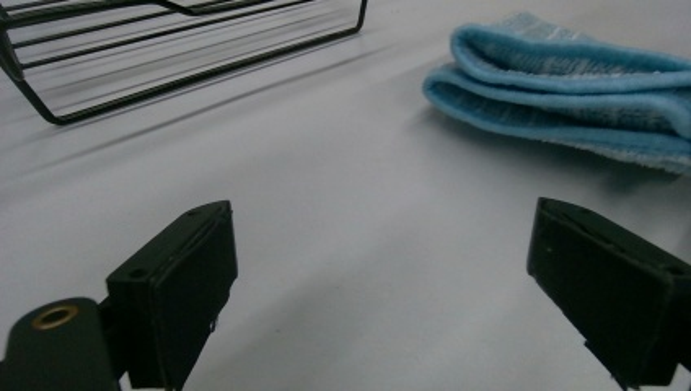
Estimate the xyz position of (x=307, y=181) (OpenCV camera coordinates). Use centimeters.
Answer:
(-1.9, -0.7, 17.3)

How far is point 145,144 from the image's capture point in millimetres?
177

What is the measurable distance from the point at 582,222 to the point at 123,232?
162mm

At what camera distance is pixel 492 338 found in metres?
0.14

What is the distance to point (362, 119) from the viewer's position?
0.20m

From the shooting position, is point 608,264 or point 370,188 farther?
point 370,188

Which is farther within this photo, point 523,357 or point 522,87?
point 522,87

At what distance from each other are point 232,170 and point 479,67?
13.3 centimetres

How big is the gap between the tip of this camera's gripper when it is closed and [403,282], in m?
0.04

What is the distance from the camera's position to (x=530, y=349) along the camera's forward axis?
5.29 inches

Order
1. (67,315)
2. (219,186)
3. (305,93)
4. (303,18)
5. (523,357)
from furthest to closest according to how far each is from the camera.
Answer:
1. (303,18)
2. (305,93)
3. (219,186)
4. (523,357)
5. (67,315)

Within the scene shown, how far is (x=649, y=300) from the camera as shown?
0.06m

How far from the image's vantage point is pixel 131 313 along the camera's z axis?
6.2 centimetres

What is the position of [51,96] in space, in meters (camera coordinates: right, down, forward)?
(-0.161, -0.054, 0.191)

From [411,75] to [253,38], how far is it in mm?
111

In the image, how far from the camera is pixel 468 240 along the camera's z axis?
16.1 centimetres

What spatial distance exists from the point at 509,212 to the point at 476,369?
0.08 metres

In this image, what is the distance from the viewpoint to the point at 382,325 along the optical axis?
13.5 centimetres

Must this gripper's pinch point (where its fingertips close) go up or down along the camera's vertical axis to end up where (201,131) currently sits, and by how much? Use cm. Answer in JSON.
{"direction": "up", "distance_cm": 4.2}

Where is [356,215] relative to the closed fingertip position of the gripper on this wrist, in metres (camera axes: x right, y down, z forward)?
(-0.005, 0.002, 0.050)

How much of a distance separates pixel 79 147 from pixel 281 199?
10.4cm

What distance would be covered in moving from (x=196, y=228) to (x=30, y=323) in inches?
1.22

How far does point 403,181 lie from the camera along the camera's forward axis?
0.18 meters

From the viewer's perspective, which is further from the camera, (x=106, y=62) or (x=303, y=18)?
(x=303, y=18)

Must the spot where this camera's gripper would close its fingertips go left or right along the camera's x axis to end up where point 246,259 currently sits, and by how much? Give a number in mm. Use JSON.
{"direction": "left", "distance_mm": 50}

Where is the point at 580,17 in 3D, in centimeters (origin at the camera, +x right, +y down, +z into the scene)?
(20.9, -15.9, 31.2)

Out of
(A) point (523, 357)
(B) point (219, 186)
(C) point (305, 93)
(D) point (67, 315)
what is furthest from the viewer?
(C) point (305, 93)
